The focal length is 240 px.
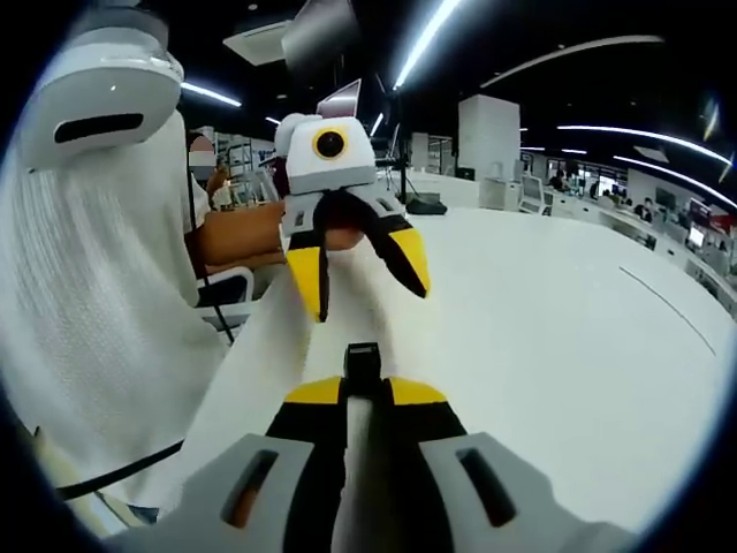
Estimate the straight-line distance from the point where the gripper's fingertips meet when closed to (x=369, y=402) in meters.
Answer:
0.016

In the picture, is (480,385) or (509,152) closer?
(480,385)

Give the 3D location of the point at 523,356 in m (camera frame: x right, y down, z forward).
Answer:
(0.110, 0.054, 0.142)

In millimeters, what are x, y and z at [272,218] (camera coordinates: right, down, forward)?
(-129, -84, 312)

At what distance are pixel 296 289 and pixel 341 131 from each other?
0.154m

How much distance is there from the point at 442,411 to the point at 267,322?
0.153m

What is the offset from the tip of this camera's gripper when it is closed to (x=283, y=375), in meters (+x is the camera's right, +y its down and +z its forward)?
(-0.062, 0.003, 0.009)

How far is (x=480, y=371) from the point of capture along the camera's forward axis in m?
0.136

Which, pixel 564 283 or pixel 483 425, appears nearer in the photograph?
pixel 483 425

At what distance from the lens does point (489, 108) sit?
3366 mm

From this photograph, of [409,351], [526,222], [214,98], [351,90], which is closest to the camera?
[409,351]

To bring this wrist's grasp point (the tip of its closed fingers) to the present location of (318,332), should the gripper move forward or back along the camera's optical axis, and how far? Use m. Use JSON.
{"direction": "forward", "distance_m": 0.050}

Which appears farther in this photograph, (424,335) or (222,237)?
(222,237)

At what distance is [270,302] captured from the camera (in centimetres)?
21.3

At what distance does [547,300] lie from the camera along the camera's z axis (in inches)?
7.94

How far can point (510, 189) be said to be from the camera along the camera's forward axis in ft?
10.390

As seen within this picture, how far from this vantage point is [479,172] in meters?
3.877

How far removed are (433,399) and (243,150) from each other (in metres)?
6.437

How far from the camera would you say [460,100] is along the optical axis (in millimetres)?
4041

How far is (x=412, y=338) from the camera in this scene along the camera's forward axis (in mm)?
170

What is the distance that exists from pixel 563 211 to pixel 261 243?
319.2cm

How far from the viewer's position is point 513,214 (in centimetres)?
59.4

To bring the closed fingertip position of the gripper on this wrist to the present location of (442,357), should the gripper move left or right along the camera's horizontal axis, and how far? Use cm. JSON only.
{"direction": "right", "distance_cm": 3.8}

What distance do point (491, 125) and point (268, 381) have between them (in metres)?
5.059

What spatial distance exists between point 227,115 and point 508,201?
576.5 cm

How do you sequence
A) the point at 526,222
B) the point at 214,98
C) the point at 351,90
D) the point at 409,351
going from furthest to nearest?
the point at 214,98
the point at 351,90
the point at 526,222
the point at 409,351

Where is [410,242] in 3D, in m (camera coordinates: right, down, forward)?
(0.028, -0.024, 0.157)
